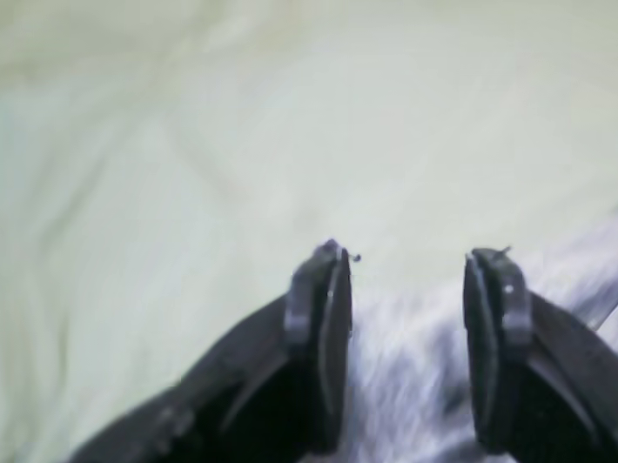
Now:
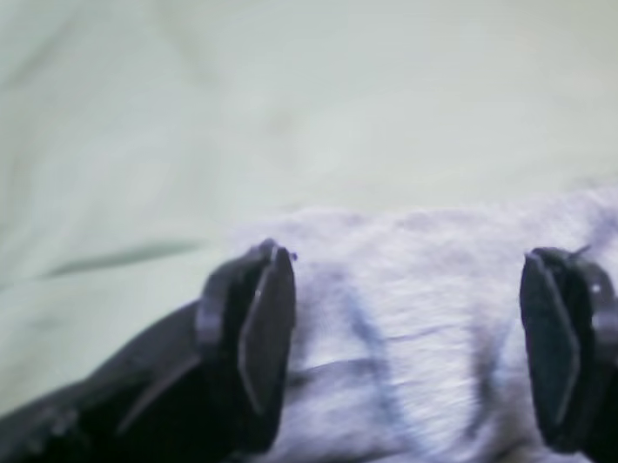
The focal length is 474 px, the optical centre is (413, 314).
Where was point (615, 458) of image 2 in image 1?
on the gripper
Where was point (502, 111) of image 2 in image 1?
[510, 158]
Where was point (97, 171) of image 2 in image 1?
[124, 322]
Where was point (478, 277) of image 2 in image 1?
hidden
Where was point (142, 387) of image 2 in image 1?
on the gripper
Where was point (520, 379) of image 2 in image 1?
out of view
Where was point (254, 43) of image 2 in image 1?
[250, 157]
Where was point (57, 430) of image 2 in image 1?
on the gripper
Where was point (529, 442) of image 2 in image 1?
out of view
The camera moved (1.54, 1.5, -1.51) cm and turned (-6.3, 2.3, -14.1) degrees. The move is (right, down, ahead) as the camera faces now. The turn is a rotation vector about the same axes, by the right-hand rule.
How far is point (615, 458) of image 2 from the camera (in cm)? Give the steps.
Same point in image 1: it moves with the camera, so can't triangulate
Depth by eye: about 7.8 cm
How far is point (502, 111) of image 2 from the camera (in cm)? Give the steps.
Same point in image 1: (510, 158)
Lens distortion: small
Corrected for the turn = (510, 158) rotated by (6.3, -2.3, 14.1) degrees = (537, 128)
Parallax in x = 537 - 502 = 35 px
Pixels from centre = 537 - 413 = 124 px
Depth = (focal length * move right - pixels from centre * move ahead) / parallax = (474 * 1.54 - 124 * (-1.51)) / 35 = (729.96 - (-187.24)) / 35 = 917.2 / 35 = 26.2 cm
